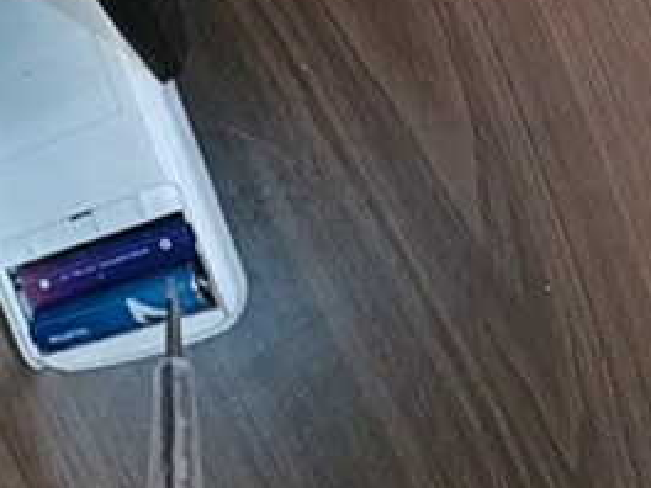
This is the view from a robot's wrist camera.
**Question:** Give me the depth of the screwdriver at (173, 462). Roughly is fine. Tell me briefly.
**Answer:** Seen from the camera, the screwdriver at (173, 462) lies at a depth of 0.11 metres.

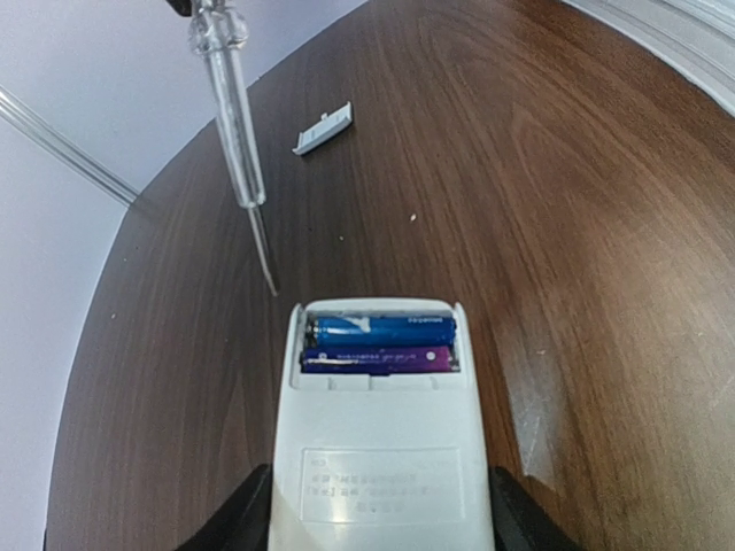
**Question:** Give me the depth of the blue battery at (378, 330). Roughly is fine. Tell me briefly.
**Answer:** Seen from the camera, the blue battery at (378, 330) lies at a depth of 0.11 metres.

